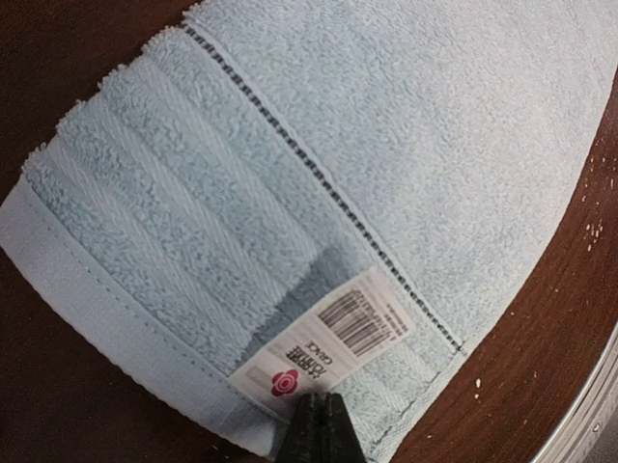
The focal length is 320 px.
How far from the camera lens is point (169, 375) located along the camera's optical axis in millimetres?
81

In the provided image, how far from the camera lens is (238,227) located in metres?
0.084

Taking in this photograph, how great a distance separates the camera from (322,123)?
0.089m

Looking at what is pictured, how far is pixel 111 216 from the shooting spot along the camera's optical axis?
7.3 centimetres

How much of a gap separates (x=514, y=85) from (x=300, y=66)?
0.102m

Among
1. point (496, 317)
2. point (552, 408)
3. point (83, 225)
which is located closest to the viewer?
point (83, 225)

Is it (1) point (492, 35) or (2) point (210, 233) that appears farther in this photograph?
(1) point (492, 35)

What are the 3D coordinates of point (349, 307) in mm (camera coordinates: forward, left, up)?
(97, -10, -20)

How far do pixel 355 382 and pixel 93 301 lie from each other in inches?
3.33

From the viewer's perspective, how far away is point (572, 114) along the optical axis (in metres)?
0.138

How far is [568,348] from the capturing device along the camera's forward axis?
15.3 centimetres

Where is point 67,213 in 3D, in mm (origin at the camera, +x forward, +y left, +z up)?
(69, 66, 7)

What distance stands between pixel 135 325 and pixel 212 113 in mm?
61

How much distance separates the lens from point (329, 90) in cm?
8.9

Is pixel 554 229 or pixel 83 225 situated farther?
pixel 554 229

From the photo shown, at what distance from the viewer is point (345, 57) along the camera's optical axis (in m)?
0.090

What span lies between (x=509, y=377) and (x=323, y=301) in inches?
4.44

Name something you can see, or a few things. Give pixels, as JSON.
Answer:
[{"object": "flatter ribbed woven band", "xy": [183, 241]}]
